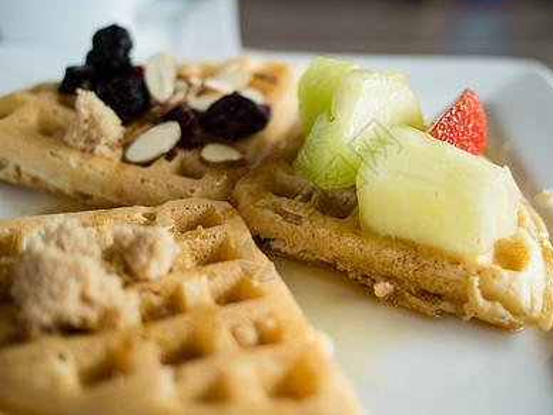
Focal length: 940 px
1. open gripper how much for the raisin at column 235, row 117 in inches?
approximately 0.5 inches
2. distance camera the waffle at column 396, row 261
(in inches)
approximately 9.3 inches
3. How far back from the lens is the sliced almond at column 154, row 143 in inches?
approximately 10.4 inches
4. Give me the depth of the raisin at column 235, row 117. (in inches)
approximately 10.6 inches
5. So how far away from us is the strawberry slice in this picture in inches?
approximately 9.8 inches
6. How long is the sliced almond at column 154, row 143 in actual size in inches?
approximately 0.7 inches
